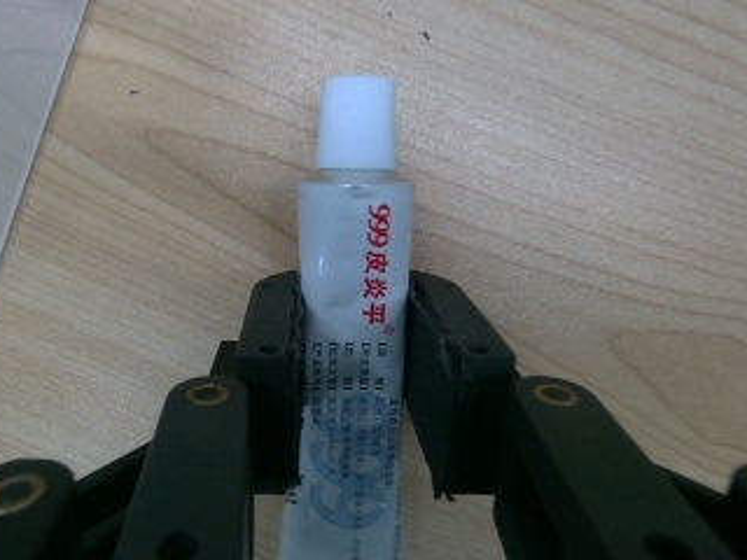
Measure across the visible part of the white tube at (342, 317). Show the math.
Real size: about 1.6 cm
Endpoints: (305, 316), (406, 320)
Size in pixels = sqrt((406 - 305)^2 + (320 - 316)^2) = 101 px
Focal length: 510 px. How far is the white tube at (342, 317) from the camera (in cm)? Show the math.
Distance = focal length * real size / size in pixels = 510 * 1.6 / 101 = 8.1 cm
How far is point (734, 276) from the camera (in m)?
0.105
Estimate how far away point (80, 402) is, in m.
0.117
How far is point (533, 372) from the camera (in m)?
0.110
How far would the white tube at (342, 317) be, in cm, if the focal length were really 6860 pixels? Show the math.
Distance = focal length * real size / size in pixels = 6860 * 1.6 / 101 = 108.7 cm
